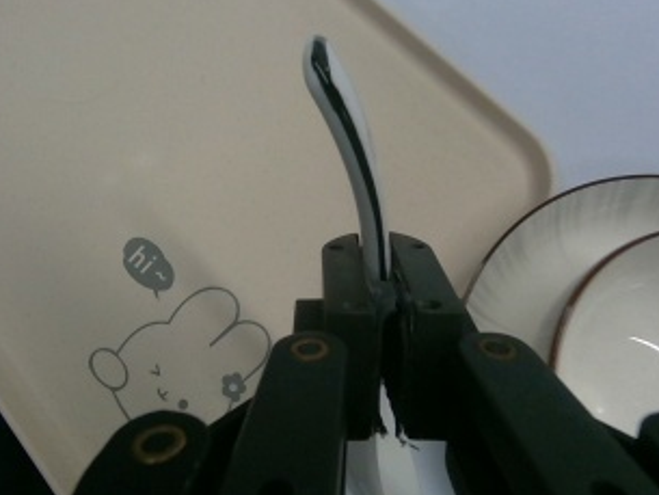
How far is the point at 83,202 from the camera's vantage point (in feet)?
0.779

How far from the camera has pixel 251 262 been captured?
0.226 meters

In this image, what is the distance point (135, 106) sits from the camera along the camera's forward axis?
25.1 cm

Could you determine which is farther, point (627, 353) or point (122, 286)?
point (122, 286)

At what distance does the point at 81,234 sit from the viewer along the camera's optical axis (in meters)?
0.233

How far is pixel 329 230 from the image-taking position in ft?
0.752

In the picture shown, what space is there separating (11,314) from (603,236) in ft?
0.918

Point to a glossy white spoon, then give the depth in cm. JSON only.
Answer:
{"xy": [344, 128], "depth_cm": 8.5}

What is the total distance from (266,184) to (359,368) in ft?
0.556

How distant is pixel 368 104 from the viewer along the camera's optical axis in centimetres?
24.6

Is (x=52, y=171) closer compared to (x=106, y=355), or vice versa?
(x=106, y=355)

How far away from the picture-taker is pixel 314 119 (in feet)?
0.805

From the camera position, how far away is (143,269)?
0.227m

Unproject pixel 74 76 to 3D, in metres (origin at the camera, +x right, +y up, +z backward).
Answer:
(-0.141, 0.094, -0.258)

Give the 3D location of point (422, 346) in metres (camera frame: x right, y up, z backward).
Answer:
(0.016, -0.017, -0.079)

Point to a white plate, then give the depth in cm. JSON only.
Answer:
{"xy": [526, 256], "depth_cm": 20.3}

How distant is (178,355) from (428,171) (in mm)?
149

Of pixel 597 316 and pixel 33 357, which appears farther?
pixel 33 357

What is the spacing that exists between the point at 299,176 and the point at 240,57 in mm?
79
